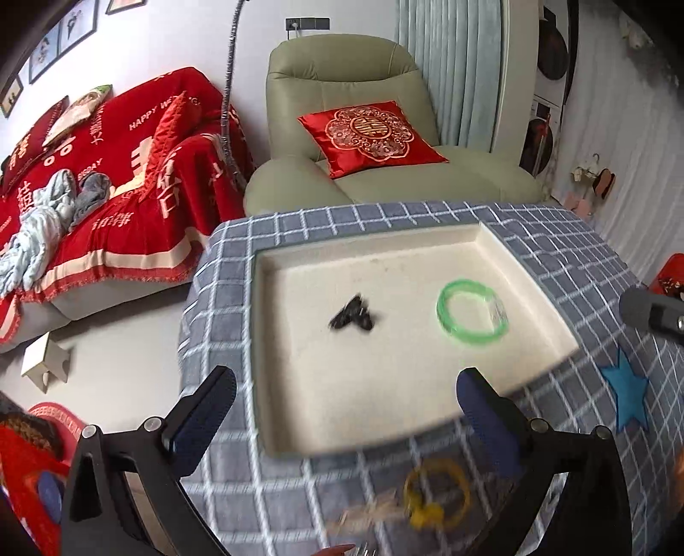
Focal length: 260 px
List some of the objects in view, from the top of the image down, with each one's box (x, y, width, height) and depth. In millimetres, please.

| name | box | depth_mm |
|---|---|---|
| green leather armchair | [245, 34, 299, 181] | 827 |
| red decorative pillow | [144, 91, 58, 100] | 606 |
| red decorative pillow | [298, 101, 150, 78] | 754 |
| white rectangular tray | [250, 224, 328, 232] | 196 |
| green ring | [436, 279, 72, 65] | 261 |

